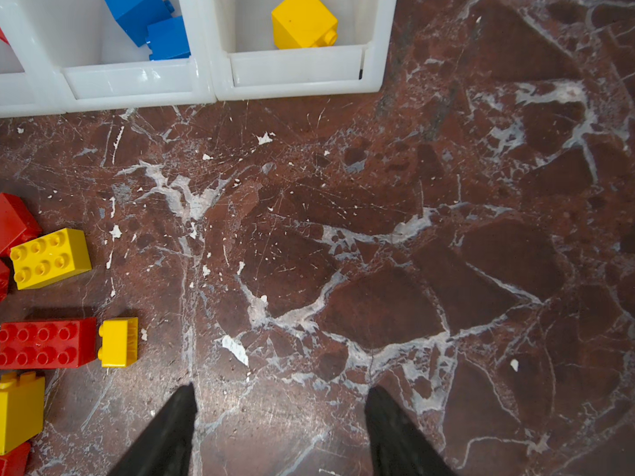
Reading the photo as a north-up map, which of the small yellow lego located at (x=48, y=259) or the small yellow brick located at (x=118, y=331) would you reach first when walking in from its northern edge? the small yellow lego
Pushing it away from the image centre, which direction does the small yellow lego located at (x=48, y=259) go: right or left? left
